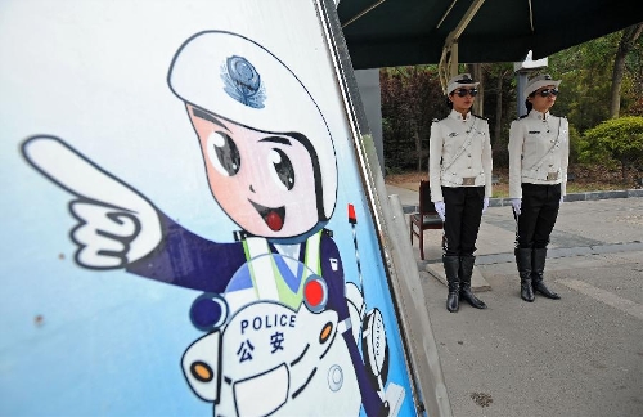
**Question:** What's the depth to the black leather boot @ 452,282? Report lengths in m.
**Answer:** ~3.83 m

**Question:** quick check: pixel 76,36 or the policewoman in white uniform @ 459,184 closer to cam?
**Answer:** pixel 76,36

**Question:** Work out how far pixel 269,10 is from the camera's viewpoint. Report lengths in m.
**Answer:** ~1.42 m

